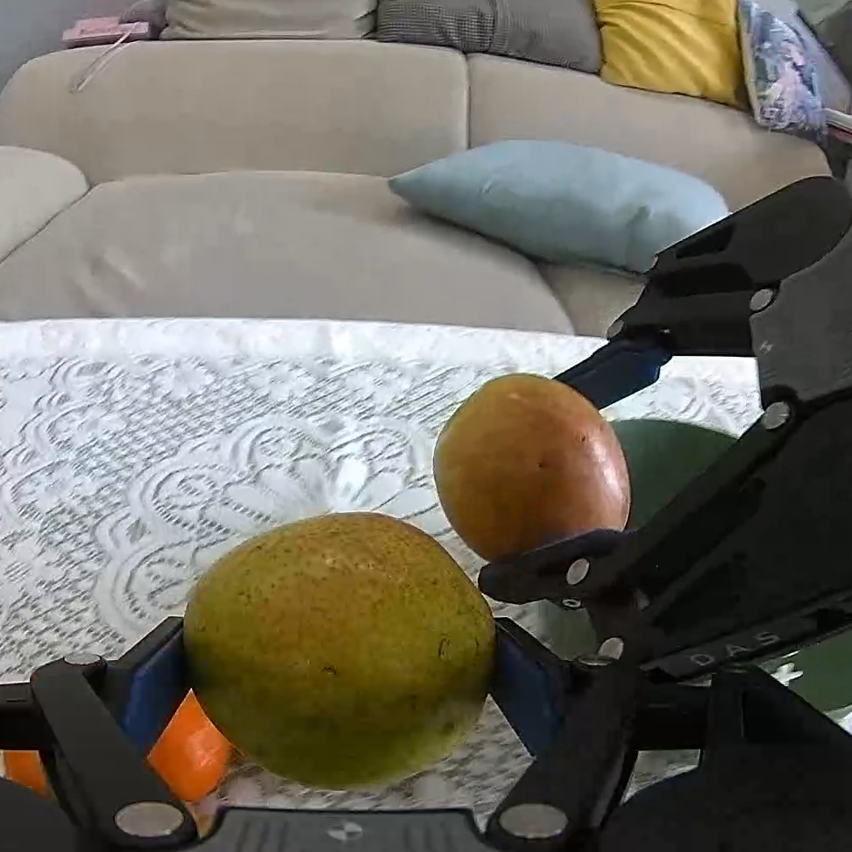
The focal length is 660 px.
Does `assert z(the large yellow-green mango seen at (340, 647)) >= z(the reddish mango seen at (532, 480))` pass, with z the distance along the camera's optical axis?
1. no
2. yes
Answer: 1
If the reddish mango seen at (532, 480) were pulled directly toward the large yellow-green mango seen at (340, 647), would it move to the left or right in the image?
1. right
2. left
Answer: 2
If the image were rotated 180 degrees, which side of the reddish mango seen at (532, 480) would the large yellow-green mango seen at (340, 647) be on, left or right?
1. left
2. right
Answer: 2
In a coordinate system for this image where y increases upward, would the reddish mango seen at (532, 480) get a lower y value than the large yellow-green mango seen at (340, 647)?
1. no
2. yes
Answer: 1
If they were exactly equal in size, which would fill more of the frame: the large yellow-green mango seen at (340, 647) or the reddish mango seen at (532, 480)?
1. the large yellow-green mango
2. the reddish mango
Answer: 1
